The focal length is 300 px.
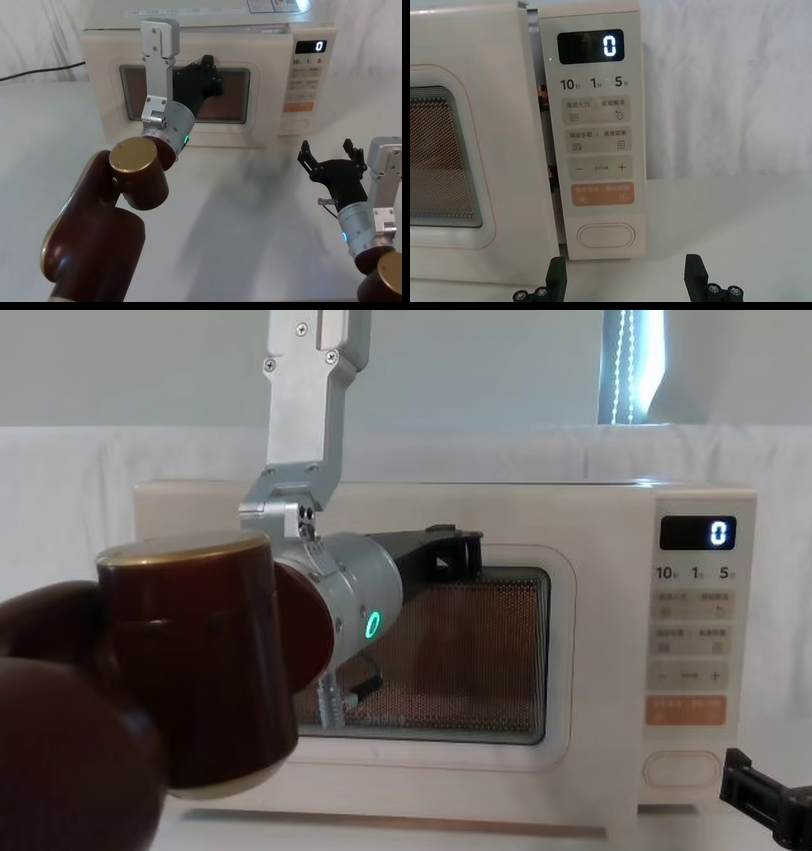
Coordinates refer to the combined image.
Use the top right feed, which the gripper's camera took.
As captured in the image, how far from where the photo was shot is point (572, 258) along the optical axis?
307 mm

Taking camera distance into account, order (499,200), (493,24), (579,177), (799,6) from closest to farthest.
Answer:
(493,24), (499,200), (579,177), (799,6)

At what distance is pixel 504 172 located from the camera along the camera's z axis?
0.24 m

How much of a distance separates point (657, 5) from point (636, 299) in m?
0.47

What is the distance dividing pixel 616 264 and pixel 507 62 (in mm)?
225

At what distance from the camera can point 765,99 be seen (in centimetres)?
56.4

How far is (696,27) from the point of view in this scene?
0.53m

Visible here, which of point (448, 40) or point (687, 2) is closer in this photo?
point (448, 40)

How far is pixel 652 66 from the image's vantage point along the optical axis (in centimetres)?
55.6

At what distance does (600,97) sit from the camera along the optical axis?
0.838 ft

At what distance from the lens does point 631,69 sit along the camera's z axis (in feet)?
0.81

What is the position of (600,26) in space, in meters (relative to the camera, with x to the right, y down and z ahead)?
(-0.008, -0.097, 0.238)

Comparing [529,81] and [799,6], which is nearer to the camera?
[529,81]

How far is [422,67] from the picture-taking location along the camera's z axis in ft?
0.72

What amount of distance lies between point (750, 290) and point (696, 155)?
35.7 cm

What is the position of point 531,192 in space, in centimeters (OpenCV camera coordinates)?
(-6.6, 3.4, 24.7)

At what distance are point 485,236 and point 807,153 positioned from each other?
601 mm

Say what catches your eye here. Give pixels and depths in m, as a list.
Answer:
- button [607, 234]: 0.296 m
- orange key [603, 196]: 0.283 m
- control panel [596, 133]: 0.265 m
- microwave door [498, 94]: 0.221 m
